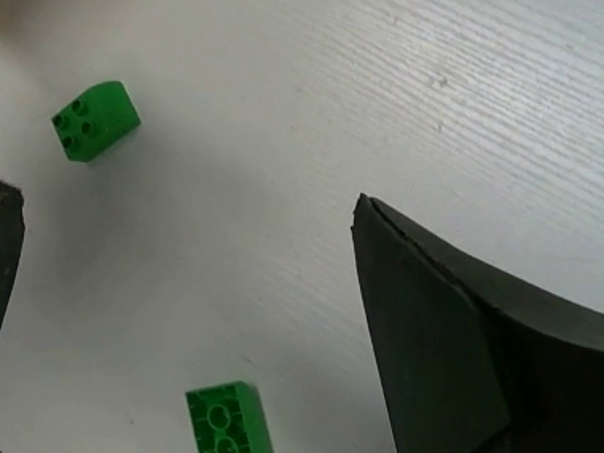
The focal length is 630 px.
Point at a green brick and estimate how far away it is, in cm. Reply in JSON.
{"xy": [230, 425], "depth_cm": 31.6}
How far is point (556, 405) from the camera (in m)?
0.063
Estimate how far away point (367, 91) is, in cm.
32.6
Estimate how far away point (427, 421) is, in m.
0.101
